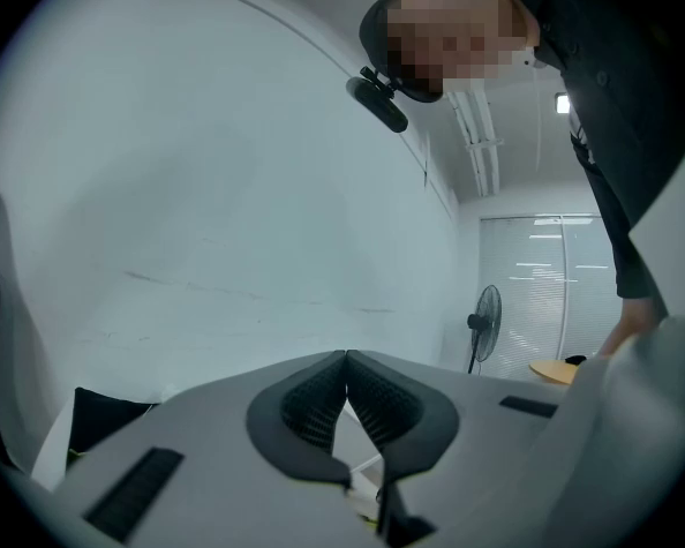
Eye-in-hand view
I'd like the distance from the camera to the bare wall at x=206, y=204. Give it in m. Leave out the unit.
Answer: 0.305
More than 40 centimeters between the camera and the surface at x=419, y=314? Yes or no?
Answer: Yes
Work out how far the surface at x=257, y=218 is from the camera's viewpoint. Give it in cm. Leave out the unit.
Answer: 39.1
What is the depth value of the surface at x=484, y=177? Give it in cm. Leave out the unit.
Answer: 148.6
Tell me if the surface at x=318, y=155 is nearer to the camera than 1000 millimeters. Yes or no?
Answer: Yes
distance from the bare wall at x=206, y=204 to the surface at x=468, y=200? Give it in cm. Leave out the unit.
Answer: 264.9
